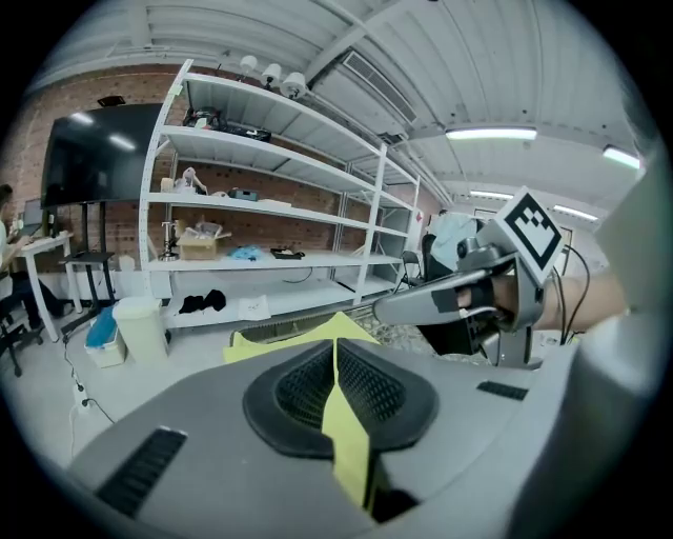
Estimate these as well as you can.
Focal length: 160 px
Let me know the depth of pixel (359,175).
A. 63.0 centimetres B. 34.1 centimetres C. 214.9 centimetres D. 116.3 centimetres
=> C
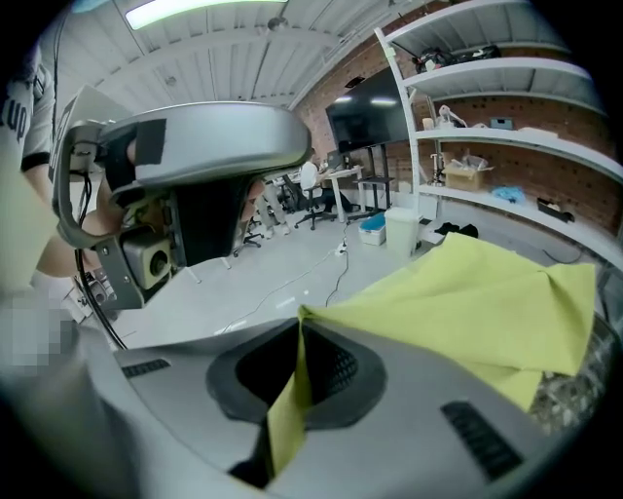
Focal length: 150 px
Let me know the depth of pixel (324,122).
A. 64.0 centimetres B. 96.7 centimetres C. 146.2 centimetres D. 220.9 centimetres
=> D
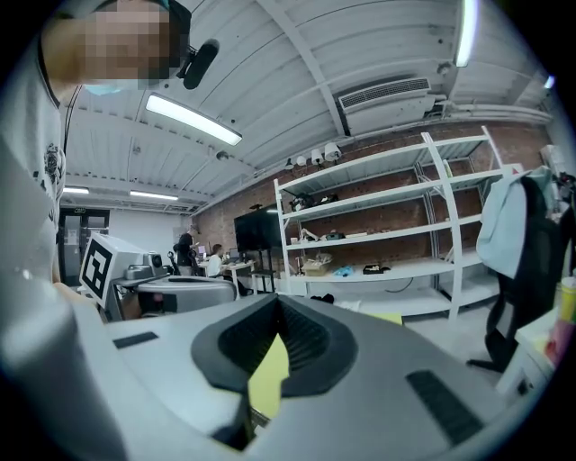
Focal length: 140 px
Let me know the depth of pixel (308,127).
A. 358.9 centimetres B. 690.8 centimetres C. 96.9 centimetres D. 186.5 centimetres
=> D
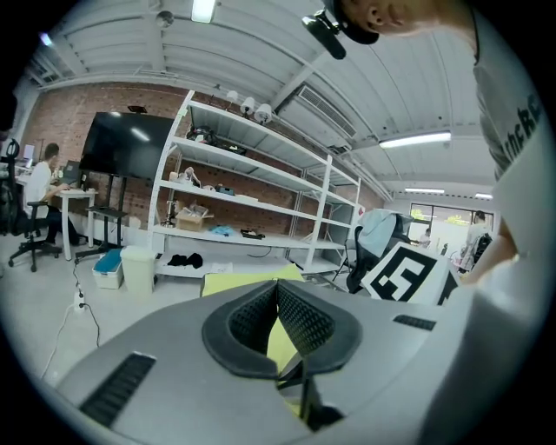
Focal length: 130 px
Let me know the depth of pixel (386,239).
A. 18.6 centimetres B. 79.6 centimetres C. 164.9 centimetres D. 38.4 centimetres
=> B
